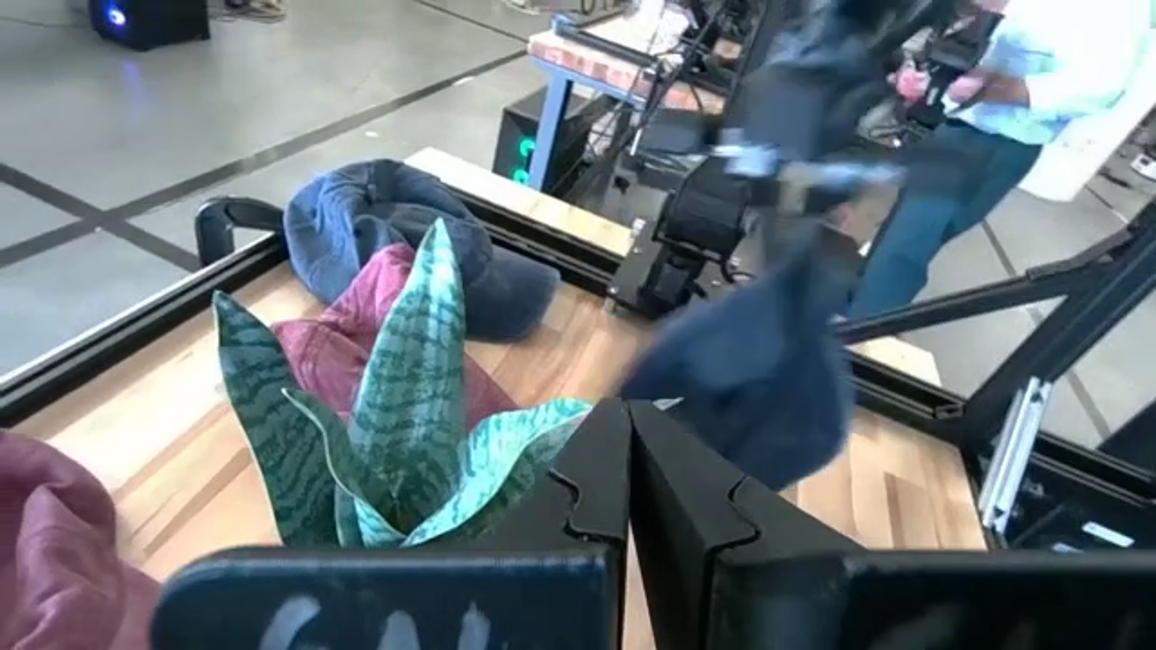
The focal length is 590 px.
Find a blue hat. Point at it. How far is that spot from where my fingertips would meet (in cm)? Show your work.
Where the fingertips would meet: pixel (635, 432), depth ≈ 11.0 cm
Blue hat: pixel (371, 206), depth ≈ 56.3 cm
Ahead = object depth - fingertip depth = 56.3 - 11.0 = 45.3 cm
Right of the fingertips ≈ -21.3 cm
Down from the fingertips ≈ -13.8 cm
Straight-line distance = sqrt(ahead^2 + right^2 + down^2) = sqrt(45.3^2 + (-21.3)^2 + (-13.8)^2) = 51.9 cm
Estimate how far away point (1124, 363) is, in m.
3.04
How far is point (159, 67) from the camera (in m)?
2.85
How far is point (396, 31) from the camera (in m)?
4.30
